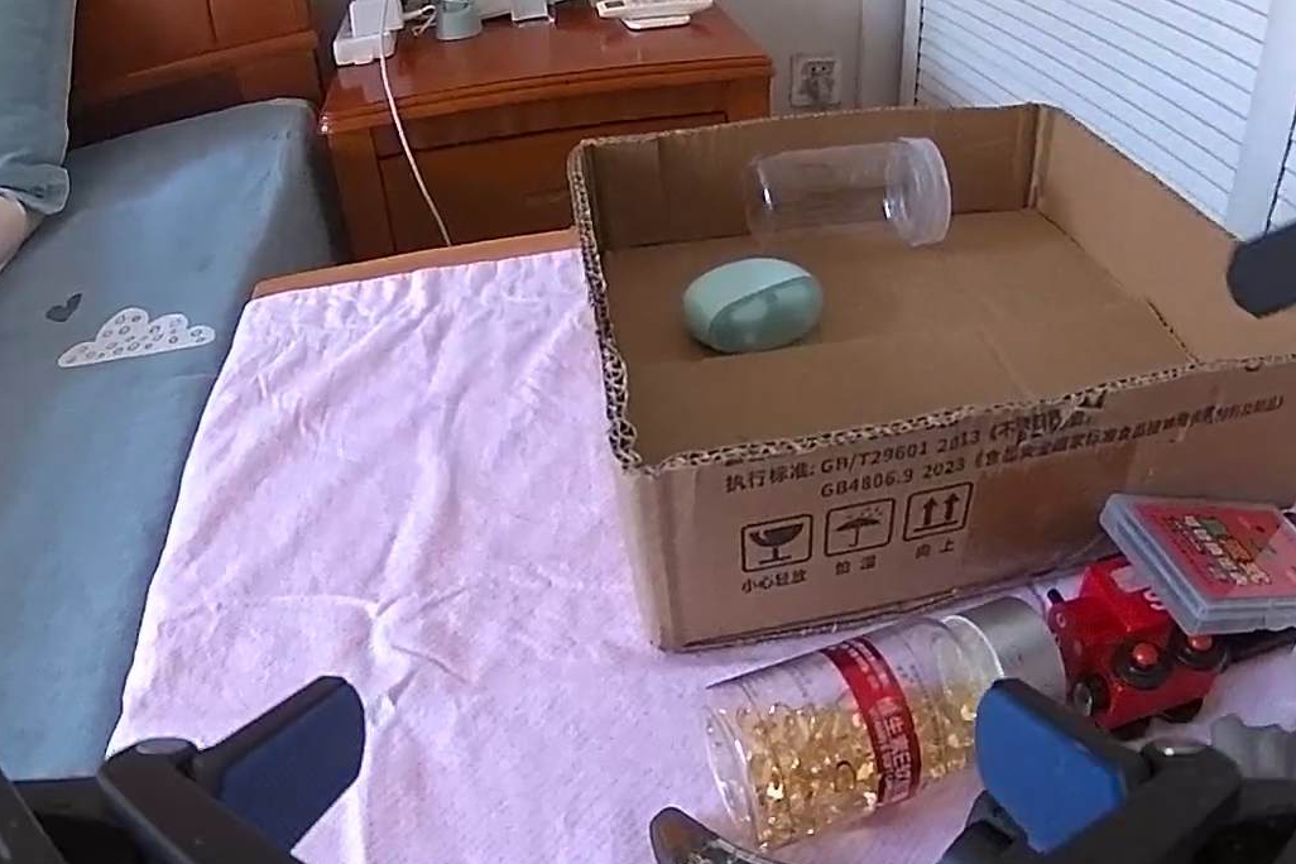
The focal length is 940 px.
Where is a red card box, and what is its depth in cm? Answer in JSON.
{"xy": [1219, 557], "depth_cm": 25.1}
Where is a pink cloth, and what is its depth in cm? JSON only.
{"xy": [404, 500], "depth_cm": 34.6}
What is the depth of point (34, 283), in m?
0.689
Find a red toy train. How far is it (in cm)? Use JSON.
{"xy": [1137, 646], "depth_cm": 24.0}
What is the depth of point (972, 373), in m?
0.357
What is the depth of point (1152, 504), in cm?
27.0
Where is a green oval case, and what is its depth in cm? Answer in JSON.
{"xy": [754, 307], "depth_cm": 37.3}
